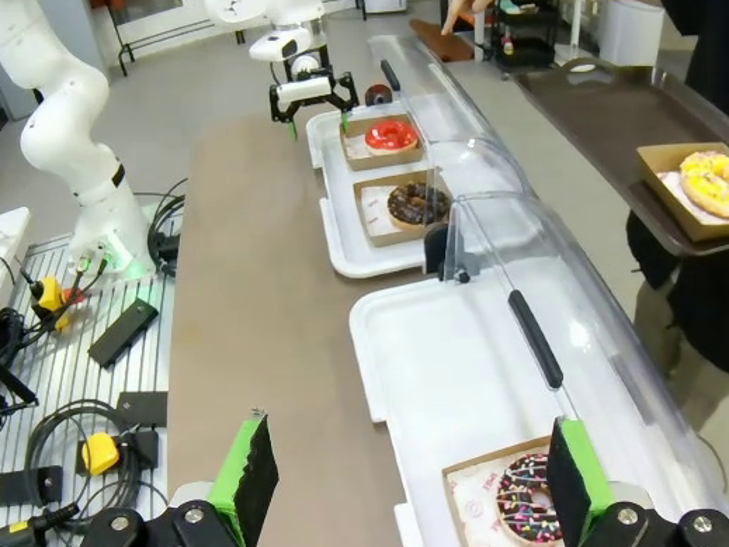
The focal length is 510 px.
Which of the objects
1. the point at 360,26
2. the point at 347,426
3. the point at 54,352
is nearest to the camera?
the point at 347,426

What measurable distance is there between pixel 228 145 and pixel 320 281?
450 mm

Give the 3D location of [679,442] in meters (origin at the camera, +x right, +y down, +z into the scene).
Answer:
(0.343, 0.184, 0.463)

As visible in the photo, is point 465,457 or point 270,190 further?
point 270,190

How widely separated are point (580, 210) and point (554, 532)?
5.967 ft

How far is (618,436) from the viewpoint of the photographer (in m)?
0.498

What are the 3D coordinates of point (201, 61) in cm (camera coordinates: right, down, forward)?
(-128.1, -165.7, 362.5)

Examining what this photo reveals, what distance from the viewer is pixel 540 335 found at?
1.272ft

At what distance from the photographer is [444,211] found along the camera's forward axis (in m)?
0.752

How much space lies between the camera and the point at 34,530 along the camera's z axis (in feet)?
1.905

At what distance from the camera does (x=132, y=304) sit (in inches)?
35.80

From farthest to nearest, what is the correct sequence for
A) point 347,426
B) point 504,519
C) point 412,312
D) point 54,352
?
point 54,352 → point 412,312 → point 347,426 → point 504,519

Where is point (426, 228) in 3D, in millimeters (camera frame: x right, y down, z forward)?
(89, -65, 733)

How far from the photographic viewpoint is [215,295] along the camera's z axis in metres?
0.722

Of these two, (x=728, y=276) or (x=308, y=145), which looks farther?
(x=308, y=145)

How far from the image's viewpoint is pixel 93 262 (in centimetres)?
94.5

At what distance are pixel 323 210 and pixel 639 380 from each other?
50.9 centimetres

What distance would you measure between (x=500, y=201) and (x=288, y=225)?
372 millimetres

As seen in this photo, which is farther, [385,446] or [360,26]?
[360,26]

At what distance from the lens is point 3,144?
3.293m

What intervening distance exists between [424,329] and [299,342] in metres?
0.161

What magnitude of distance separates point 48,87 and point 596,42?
10.950 ft

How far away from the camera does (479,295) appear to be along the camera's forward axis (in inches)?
25.66
